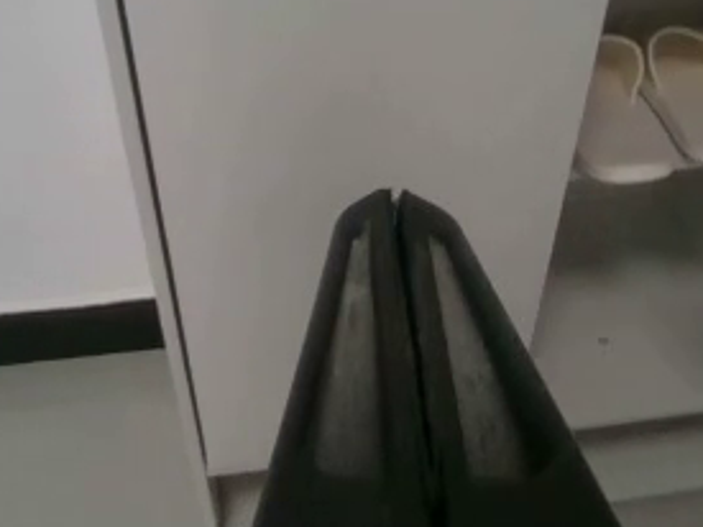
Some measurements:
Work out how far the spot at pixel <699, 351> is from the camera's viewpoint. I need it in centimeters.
Maybe 76.7 cm.
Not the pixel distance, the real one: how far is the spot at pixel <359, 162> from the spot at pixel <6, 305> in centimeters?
Just about 54.1 cm.
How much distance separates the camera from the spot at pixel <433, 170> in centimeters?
48.1 cm, roughly.
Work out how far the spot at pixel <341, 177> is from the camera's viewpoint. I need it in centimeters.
Roughly 47.0 cm from the viewpoint.
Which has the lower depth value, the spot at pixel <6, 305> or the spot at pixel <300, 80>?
That's the spot at pixel <300, 80>.
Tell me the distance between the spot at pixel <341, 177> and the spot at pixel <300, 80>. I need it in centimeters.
Around 6.9 cm.
